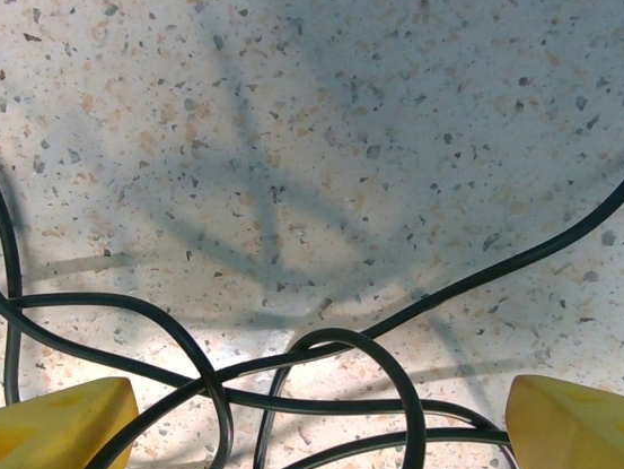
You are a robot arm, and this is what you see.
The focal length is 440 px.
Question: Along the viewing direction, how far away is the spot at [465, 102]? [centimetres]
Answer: 10.3 cm

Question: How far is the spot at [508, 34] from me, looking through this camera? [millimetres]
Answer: 99 mm

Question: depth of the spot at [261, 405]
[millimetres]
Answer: 109 mm

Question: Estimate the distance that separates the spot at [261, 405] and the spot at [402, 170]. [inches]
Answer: 2.7 in

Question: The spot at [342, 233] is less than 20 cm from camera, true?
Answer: yes

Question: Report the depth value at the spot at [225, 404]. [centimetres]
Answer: 10.4 cm

